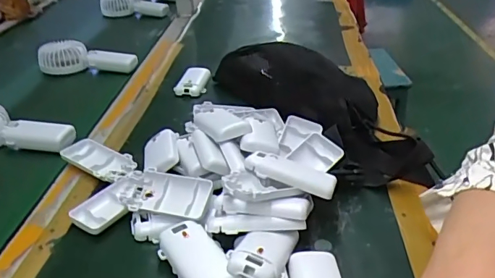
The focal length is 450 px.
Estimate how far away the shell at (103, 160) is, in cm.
55.3
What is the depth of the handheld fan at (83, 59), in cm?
87.0
